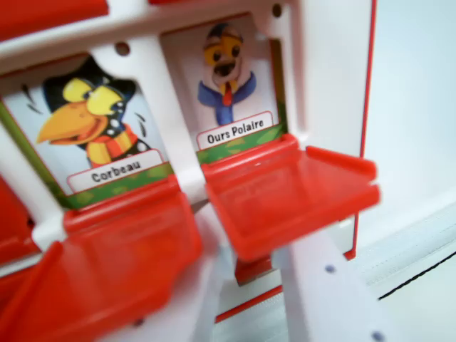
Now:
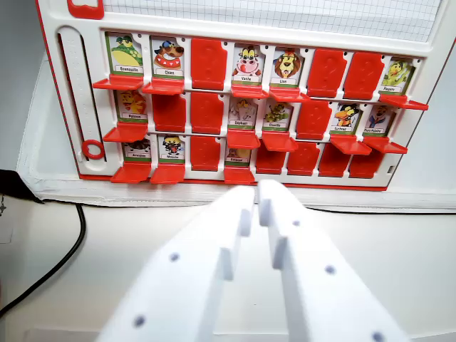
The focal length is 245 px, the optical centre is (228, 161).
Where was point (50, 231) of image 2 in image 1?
out of view
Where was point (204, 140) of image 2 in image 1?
out of view
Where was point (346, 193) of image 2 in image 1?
[262, 308]
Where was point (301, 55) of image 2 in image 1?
out of view
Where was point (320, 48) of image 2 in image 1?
out of view
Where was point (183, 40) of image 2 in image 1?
out of view
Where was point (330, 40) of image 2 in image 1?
out of view
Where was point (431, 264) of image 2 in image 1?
out of view
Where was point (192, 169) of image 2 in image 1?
out of view
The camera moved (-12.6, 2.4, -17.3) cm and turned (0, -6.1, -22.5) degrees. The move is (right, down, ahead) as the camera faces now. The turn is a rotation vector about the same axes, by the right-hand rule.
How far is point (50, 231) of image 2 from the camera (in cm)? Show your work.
Match in image 1: out of view, so can't triangulate
Depth ≈ 24.5 cm
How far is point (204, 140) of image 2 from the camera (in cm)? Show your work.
Match in image 1: out of view, so can't triangulate
Depth ≈ 22.8 cm
